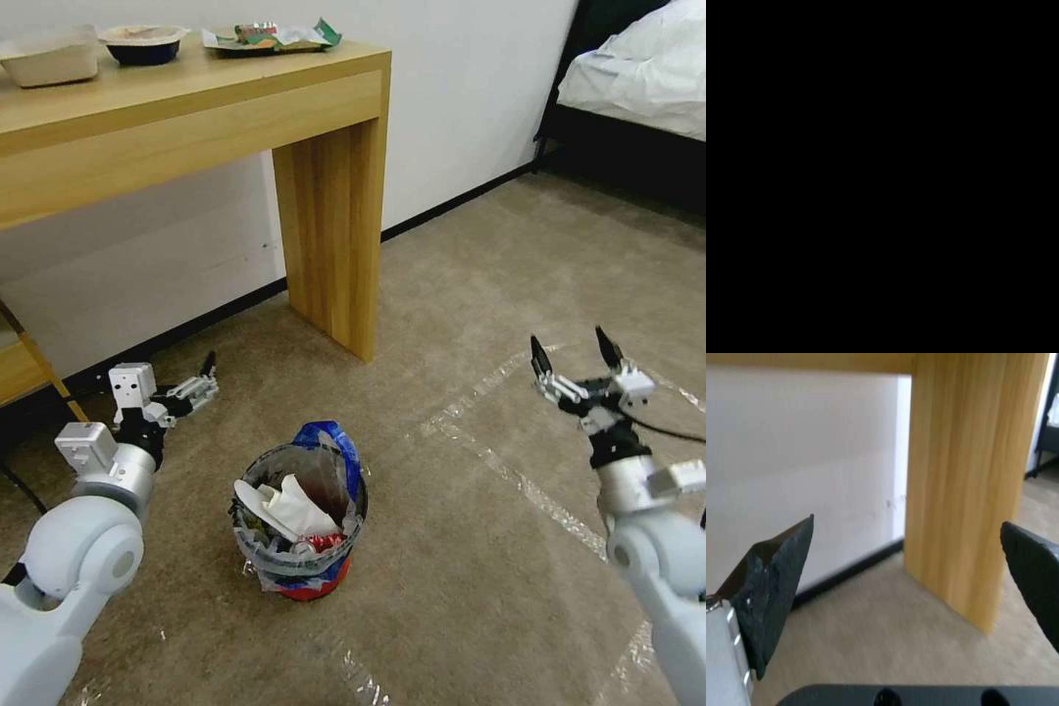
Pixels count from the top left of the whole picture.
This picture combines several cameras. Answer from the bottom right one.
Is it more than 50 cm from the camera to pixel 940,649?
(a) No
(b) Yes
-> b
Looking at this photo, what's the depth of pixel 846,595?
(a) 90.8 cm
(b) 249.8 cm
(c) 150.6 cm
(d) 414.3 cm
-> a
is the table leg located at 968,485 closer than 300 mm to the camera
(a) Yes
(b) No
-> b
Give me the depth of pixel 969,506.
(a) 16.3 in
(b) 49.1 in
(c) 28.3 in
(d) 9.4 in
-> c
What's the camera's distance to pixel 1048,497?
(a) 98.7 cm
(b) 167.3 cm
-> b
